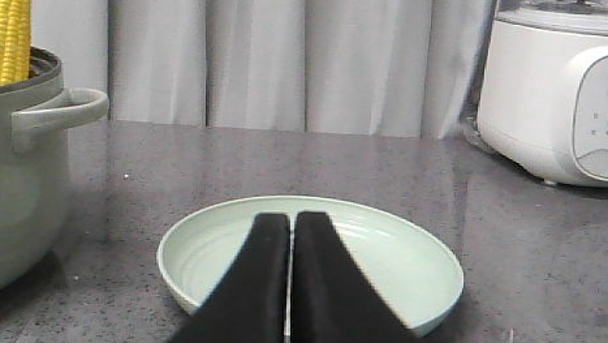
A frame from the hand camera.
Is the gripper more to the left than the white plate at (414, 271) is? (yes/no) yes
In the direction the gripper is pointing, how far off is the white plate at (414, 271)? 26.7 cm
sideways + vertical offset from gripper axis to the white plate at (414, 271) right: 8.5 cm, down: 19.8 cm
